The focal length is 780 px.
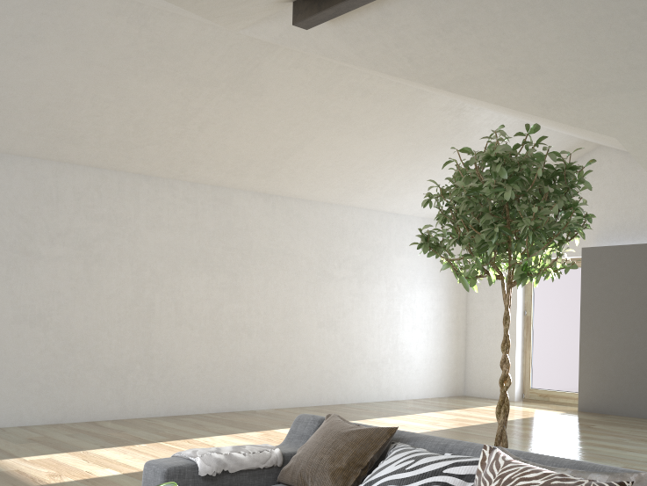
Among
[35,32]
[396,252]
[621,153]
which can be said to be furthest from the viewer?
[396,252]

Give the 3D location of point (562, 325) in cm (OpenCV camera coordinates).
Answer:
(352, 122, 1136)

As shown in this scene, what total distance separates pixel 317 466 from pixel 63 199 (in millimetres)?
6052

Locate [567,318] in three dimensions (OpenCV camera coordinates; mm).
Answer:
(3580, 1106, 11301)

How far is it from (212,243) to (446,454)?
22.6ft

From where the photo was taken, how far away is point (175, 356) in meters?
9.12

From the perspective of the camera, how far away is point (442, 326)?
477 inches

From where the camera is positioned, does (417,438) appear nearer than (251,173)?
Yes

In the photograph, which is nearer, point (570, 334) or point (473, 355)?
point (570, 334)

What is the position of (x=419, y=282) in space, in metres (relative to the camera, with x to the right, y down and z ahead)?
(1.46, 0.61, 11.83)

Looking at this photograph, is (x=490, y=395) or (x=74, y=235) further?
(x=490, y=395)

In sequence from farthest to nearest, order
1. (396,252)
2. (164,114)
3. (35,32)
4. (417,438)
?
(396,252)
(164,114)
(35,32)
(417,438)

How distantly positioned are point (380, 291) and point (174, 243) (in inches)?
133

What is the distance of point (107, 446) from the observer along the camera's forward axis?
22.4 ft

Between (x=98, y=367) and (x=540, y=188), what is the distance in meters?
6.32

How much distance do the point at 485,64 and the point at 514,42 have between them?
402 millimetres

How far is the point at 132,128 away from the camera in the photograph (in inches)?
321

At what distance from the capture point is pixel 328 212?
35.3ft

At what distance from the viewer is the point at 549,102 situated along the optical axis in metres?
6.56

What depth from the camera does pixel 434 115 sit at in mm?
9218

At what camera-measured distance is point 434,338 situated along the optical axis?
12.0 metres

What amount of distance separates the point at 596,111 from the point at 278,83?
10.2 ft

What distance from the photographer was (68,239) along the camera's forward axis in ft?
27.6
